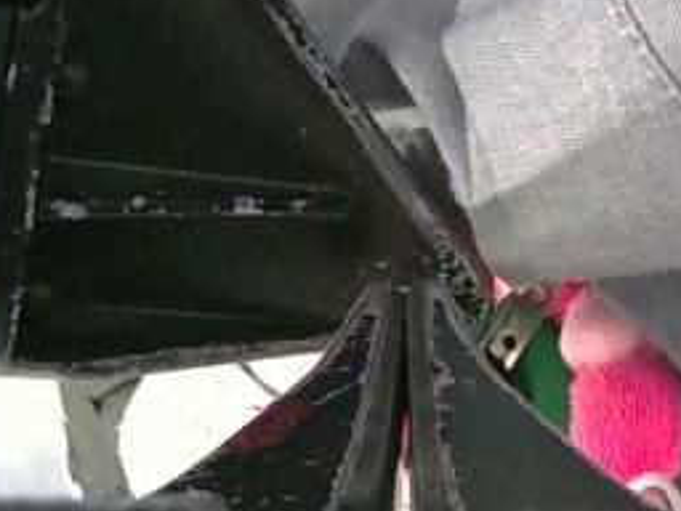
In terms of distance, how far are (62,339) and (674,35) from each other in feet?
0.293

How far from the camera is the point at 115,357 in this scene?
0.149m

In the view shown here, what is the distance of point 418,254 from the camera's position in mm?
168

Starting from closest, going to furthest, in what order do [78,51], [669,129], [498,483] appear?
[498,483], [669,129], [78,51]

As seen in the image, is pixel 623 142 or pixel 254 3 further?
pixel 254 3

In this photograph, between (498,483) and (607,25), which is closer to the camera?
(498,483)

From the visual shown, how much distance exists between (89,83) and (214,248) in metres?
0.031

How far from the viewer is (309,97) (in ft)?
0.489

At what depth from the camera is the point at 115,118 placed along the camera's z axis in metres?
0.140

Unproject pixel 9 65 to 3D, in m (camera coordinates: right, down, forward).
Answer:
(-0.039, -0.023, 0.125)

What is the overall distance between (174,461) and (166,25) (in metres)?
0.130

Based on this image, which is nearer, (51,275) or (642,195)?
(642,195)

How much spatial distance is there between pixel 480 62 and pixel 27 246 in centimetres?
6.2

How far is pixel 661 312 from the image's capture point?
137mm

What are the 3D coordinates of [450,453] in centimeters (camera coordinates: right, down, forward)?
(0.9, 1.6, 8.8)

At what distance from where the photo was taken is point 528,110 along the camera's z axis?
0.127 metres

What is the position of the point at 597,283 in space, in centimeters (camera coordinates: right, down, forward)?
(3.5, 0.4, 14.2)

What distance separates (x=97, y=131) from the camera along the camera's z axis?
14.0 centimetres

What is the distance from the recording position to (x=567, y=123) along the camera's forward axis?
0.122 meters

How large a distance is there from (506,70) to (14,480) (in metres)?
0.326

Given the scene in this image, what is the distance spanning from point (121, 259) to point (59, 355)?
0.015m

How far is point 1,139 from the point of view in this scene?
0.422 feet

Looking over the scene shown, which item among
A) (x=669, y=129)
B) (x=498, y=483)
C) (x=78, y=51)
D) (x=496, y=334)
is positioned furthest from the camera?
(x=496, y=334)
